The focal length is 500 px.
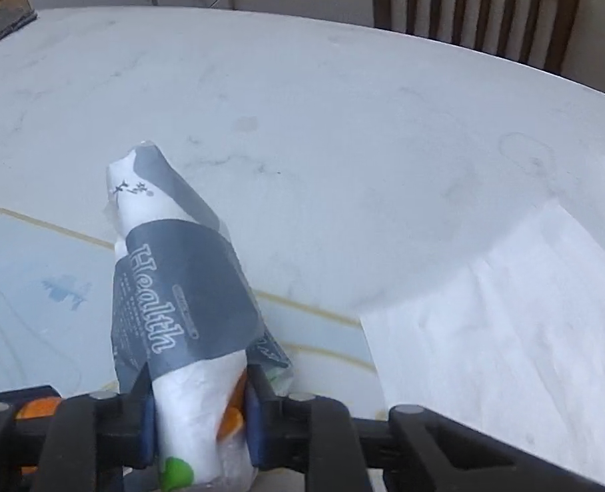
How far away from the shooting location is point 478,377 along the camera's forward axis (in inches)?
9.23

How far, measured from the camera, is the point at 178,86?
1.317 feet

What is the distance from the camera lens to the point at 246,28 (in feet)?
1.504

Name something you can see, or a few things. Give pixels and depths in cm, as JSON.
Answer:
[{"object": "white paper sheet", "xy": [522, 331], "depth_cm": 24.8}, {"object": "marble table", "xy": [316, 124], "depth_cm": 35.9}]

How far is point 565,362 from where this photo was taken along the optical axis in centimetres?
23.6

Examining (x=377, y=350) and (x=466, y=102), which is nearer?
(x=377, y=350)

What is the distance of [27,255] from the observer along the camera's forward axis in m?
0.294

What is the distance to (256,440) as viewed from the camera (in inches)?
3.82

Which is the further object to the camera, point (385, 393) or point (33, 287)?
point (33, 287)

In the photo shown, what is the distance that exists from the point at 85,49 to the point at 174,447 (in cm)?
48.7

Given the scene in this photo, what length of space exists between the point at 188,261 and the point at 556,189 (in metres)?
0.288

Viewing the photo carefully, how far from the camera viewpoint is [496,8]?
0.910 meters

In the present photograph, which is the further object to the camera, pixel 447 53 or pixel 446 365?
pixel 447 53

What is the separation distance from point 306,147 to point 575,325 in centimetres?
21.1

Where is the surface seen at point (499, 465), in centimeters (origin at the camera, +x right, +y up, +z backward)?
(3.7, -3.8, -7.8)

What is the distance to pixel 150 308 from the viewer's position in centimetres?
11.3

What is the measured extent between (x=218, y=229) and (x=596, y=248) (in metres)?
0.261

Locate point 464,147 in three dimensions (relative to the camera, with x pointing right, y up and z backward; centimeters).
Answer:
(11.9, 7.0, -34.0)
